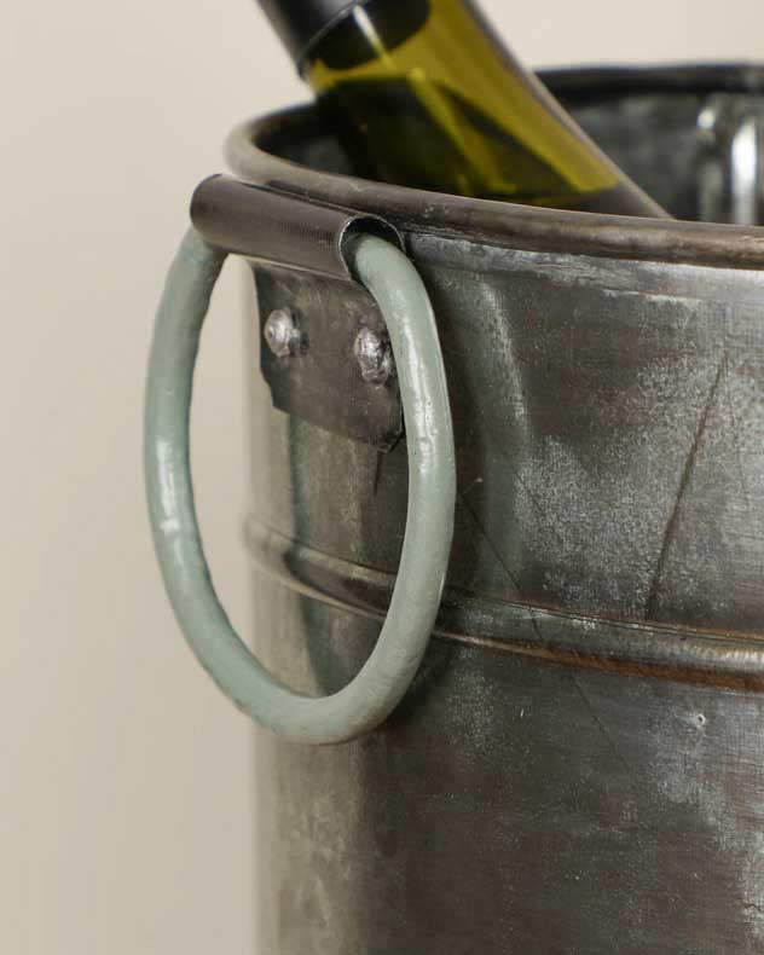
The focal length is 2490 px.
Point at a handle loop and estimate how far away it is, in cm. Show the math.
Position in the image: (420, 508)
Endpoints: (224, 254), (325, 740)
Apparent size = √((325 - 224)² + (740 - 254)²) = 496 px
Real size ≈ 10.3 cm
Depth = focal length × real size / apparent size = 2490 × 10.3 / 496 = 51.7 cm
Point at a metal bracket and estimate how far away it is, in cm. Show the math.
Position in the image: (310, 306)
Endpoints: (247, 183), (380, 449)
Apparent size = √((380 - 247)² + (449 - 183)²) = 297 px
Real size ≈ 6.1 cm
Depth = focal length × real size / apparent size = 2490 × 6.1 / 297 = 51.1 cm
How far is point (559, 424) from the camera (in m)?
0.486
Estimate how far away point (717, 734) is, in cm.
48.3
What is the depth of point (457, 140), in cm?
58.9
